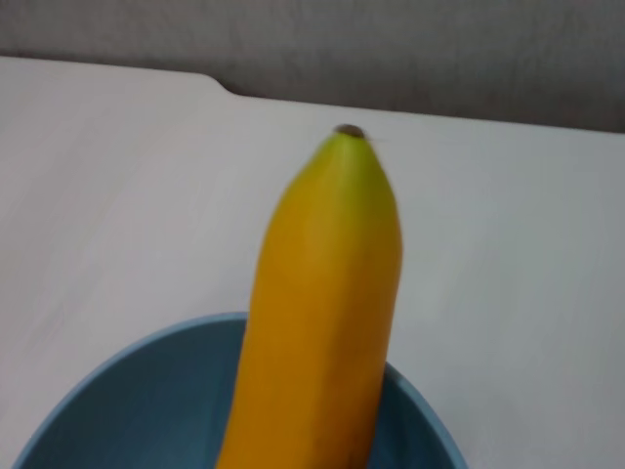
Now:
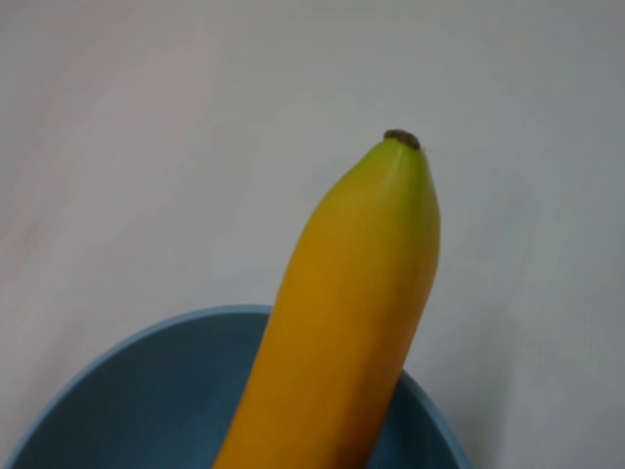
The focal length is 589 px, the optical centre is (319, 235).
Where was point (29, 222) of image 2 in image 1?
[54, 322]
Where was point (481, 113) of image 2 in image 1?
[507, 303]
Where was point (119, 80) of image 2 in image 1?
[162, 190]
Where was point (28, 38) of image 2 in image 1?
[75, 123]
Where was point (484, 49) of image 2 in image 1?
[515, 237]
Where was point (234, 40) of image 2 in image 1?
[278, 173]
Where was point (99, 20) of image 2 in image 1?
[148, 120]
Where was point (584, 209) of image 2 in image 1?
[595, 427]
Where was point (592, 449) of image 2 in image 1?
out of view
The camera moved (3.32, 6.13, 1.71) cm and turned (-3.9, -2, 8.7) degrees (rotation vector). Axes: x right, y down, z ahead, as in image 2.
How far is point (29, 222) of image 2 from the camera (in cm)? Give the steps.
Same point in image 1: (54, 322)
Lens distortion: small
Without the rotation = (54, 322) rotated by (3.9, 2, -8.7) degrees = (93, 317)
Parallax in y = 317 − 222 = 95 px
Pixels from centre = 317 − 235 = 82 px
Depth = (focal length × move down − pixels from centre × move ahead) ÷ parallax = (589 × 6.13 − 82 × 1.71) ÷ 95 = (3610.57 − 140.22) ÷ 95 = 3470.35 ÷ 95 = 36.5 cm
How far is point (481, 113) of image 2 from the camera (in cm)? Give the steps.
Same point in image 1: (507, 303)
Lens distortion: small
Without the rotation = (507, 303) rotated by (3.9, 2, -8.7) degrees = (534, 232)
Parallax in y = 232 − 113 = 119 px
Pixels from centre = 232 − 235 = -3 px
Depth = (focal length × move down − pixels from centre × move ahead) ÷ parallax = (589 × 6.13 − (-3) × 1.71) ÷ 119 = (3610.57 − (-5.13)) ÷ 119 = 3615.7 ÷ 119 = 30.4 cm
